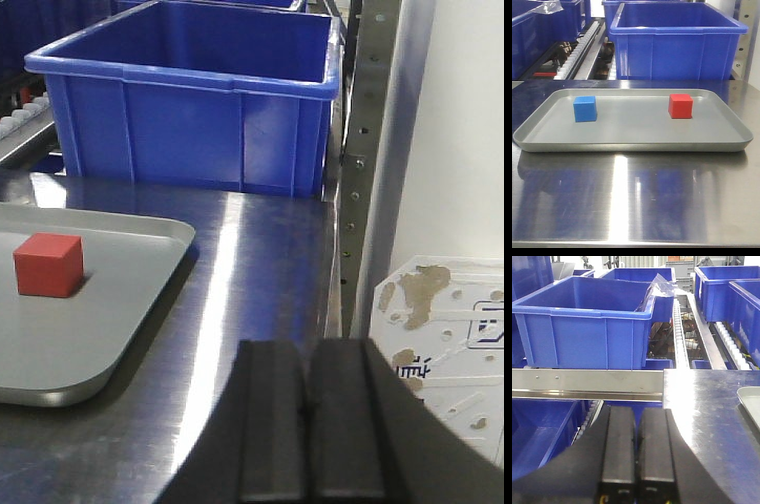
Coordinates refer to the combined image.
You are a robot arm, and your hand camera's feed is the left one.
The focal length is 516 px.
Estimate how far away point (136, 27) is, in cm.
82.6
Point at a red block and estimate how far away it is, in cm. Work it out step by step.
Location: (48, 266)
Endpoints: (47, 233), (47, 296)
Size in pixels = 296 − 233 = 63 px
Physical size ≈ 4.7 cm
Depth = focal length × physical size / size in pixels = 516 × 4.7 / 63 = 38.5 cm
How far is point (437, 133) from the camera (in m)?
0.785
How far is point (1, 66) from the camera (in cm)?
96.8
